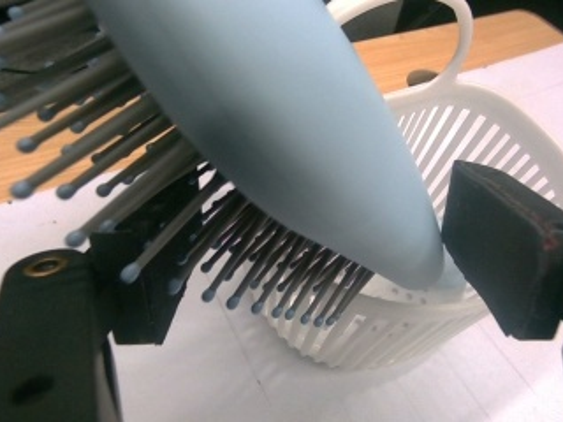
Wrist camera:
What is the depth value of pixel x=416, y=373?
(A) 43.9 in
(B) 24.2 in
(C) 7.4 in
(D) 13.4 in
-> (C)
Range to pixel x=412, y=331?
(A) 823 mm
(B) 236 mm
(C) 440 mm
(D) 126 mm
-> (D)
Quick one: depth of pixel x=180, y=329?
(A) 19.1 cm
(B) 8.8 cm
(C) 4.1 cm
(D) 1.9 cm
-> (A)
